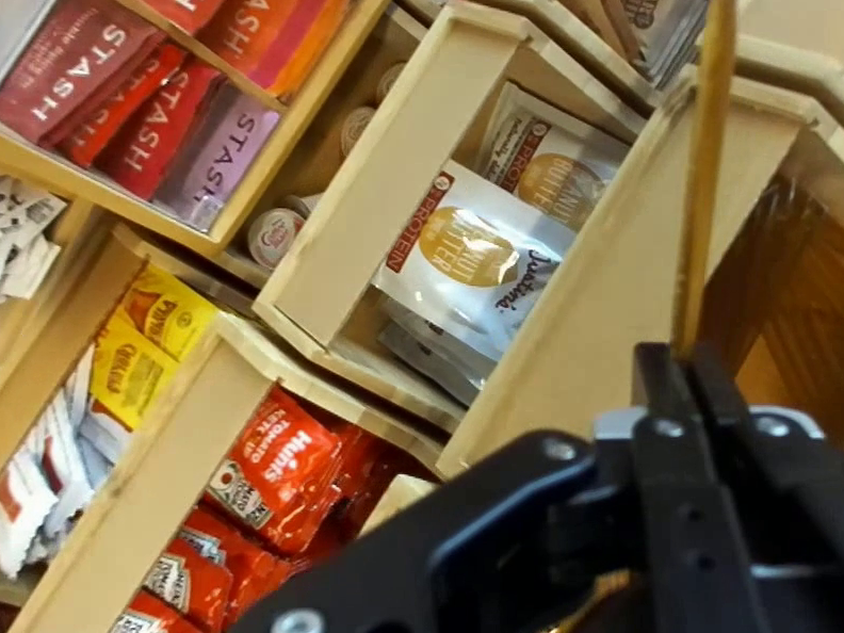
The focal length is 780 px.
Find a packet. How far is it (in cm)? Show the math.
Location: (550, 157)
Endpoints: (521, 198), (569, 115)
Size in the image = √((569 − 521)² + (198 − 115)²) = 96 px
True size ≈ 4.5 cm
Depth = focal length × true size ÷ size in the image = 780 × 4.5 ÷ 96 = 36.6 cm
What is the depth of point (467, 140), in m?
0.37
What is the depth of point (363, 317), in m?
0.38
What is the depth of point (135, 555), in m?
0.31
